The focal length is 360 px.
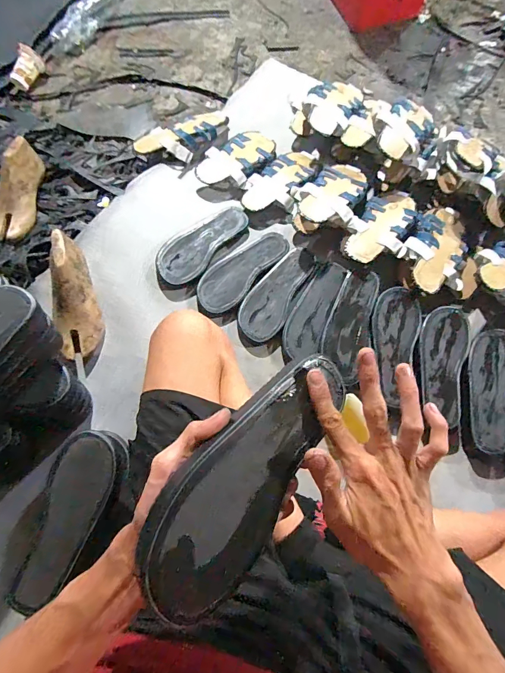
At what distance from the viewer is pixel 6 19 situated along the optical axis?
1097 millimetres

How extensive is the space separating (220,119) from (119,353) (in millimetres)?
616

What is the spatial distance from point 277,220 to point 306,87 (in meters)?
0.42

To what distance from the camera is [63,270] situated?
2.094ft

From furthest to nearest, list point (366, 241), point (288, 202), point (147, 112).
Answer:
point (147, 112) > point (288, 202) > point (366, 241)

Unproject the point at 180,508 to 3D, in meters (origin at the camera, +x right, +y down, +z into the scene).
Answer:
(-0.053, 0.127, 0.259)

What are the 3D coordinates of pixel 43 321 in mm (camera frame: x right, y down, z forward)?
(-283, -19, 504)

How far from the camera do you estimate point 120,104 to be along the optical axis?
968mm

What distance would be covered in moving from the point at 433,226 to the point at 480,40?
72.1cm

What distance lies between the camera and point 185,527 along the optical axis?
259 mm

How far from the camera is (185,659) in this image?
299 mm

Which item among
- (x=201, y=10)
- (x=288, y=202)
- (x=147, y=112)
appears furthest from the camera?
(x=201, y=10)

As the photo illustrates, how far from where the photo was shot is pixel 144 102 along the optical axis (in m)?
0.97

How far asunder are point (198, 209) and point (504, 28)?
1.06 metres

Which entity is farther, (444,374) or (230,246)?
(230,246)

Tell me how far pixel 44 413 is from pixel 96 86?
0.89m

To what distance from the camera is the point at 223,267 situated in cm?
73.5

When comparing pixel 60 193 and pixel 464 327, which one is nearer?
pixel 464 327

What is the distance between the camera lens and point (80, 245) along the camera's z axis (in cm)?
74.5

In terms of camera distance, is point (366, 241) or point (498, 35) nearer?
point (366, 241)

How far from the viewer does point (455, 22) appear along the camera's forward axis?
1.06 meters

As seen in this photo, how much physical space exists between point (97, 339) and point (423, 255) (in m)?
0.65

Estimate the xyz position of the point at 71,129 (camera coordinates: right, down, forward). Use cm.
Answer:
(-44.6, -50.8, 94.2)
